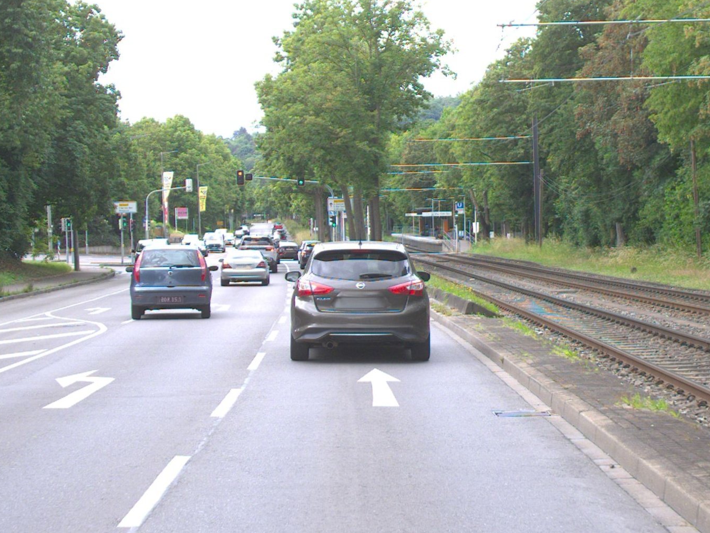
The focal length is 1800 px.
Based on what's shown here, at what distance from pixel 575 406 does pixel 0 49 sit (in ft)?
162

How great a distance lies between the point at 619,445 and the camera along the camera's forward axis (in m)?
12.8

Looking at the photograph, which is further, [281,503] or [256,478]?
[256,478]

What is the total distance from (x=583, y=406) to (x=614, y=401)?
0.43 meters

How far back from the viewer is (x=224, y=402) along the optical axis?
17.2 meters

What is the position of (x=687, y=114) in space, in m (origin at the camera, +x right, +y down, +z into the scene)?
(11.25, -5.09, 60.79)

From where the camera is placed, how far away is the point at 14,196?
252ft

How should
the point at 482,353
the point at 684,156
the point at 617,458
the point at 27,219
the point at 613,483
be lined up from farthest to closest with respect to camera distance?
the point at 27,219 → the point at 684,156 → the point at 482,353 → the point at 617,458 → the point at 613,483

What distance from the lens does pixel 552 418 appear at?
15.8 m

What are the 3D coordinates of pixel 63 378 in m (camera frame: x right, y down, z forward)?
(-3.23, 1.23, 20.04)

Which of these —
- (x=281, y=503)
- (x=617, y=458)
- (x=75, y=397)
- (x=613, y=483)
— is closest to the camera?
(x=281, y=503)

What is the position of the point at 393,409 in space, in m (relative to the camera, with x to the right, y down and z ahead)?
(0.35, 1.29, 16.40)

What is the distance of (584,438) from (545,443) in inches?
22.6

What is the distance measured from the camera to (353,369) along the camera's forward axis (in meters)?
21.2

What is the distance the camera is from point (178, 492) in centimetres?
1096

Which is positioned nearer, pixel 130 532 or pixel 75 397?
pixel 130 532

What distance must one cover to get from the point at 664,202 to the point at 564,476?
63.5 metres

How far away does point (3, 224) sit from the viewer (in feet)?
260

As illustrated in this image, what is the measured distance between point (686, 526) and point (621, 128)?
66.7m

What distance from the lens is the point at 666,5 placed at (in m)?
60.7

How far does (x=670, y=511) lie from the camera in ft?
33.4

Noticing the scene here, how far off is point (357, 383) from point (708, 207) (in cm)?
4820

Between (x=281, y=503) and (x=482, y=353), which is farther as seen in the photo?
(x=482, y=353)
